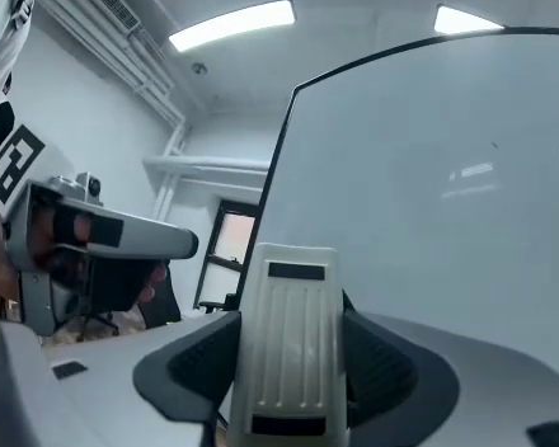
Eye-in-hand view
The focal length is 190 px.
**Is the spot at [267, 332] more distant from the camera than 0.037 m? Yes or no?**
Yes

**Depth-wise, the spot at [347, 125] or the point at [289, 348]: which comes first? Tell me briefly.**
The nearer one is the point at [289, 348].

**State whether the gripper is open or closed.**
Closed around a pale object

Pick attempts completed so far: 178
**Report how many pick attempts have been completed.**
178 pick attempts

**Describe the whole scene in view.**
A pale ribbed object with dark slots stands upright between two black gripper fingers over a light-coloured surface. Behind it is a large whiteboard, and on the left a hand is near another grey and black device. The room has white walls, pipes, ceiling lights and a dark-framed window.

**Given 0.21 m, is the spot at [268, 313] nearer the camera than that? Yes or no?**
Yes

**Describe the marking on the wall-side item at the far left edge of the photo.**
It has a blocky black-and-white square pattern, like a fiducial marker.

